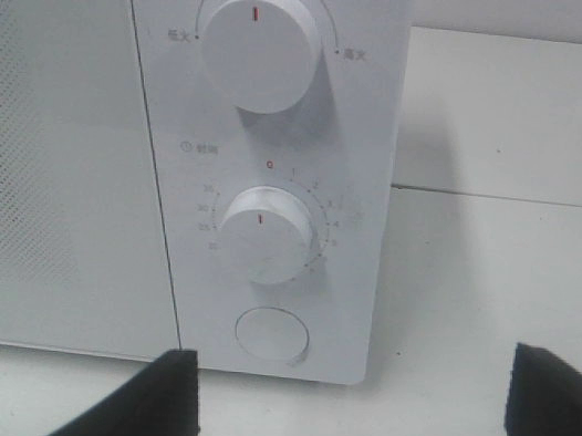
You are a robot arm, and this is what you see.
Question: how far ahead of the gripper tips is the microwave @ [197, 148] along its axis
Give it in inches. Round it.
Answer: approx. 5 in

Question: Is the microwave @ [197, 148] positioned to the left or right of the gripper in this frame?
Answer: left

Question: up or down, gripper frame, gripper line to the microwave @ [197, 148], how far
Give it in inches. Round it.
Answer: up by 1 in

